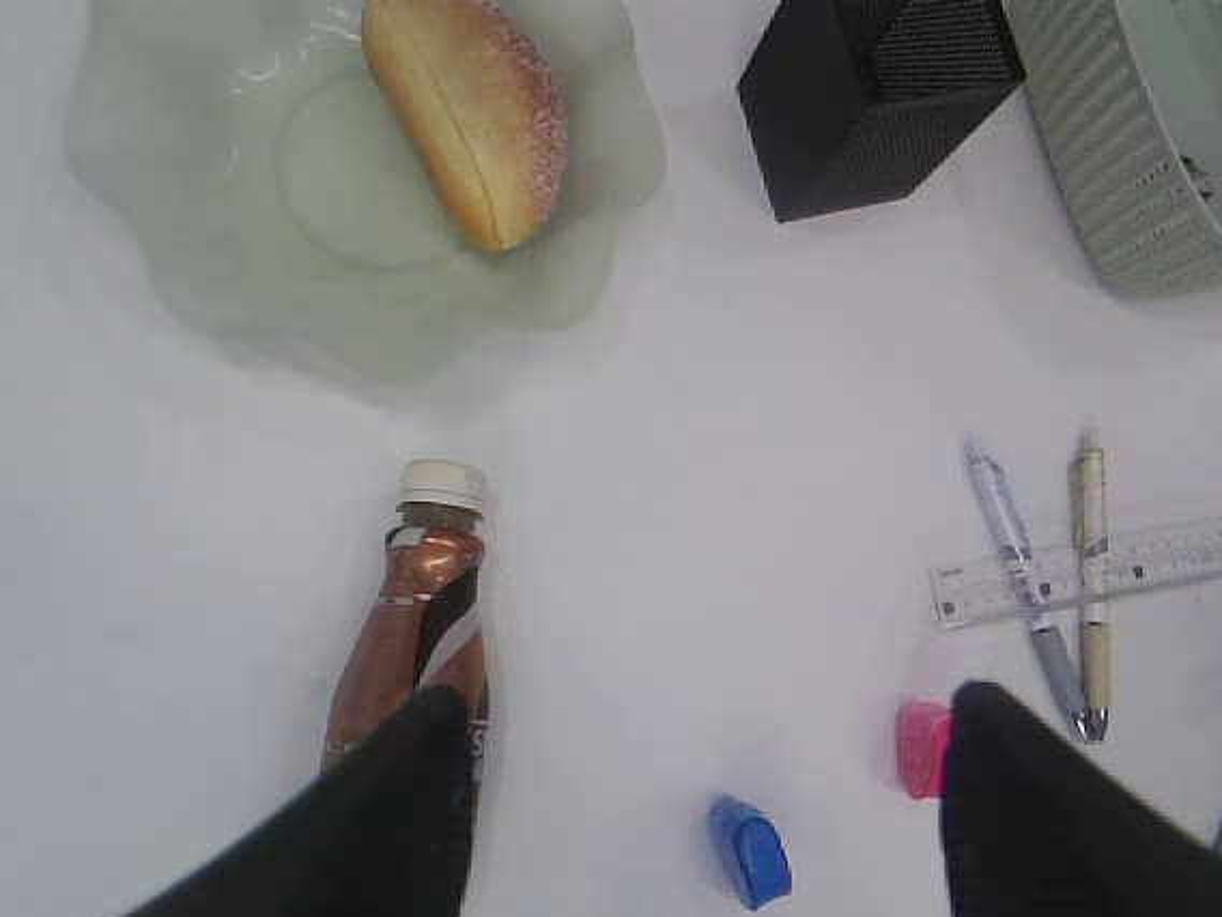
Input: Taking error as where the robot ended minus where it should be, in image x increasing rightward: if it should be at the blue sharpener but ended at the bottle at pixel (418,640), is the error positive or negative?
Output: negative
Input: To get the bottle at pixel (418,640) sliding away from the blue sharpener, which side of it do I hit, left or right, camera view?
Output: right
Input: Treated as a south-up map, would the bottle at pixel (418,640) lie to the south of the blue sharpener?
Output: yes
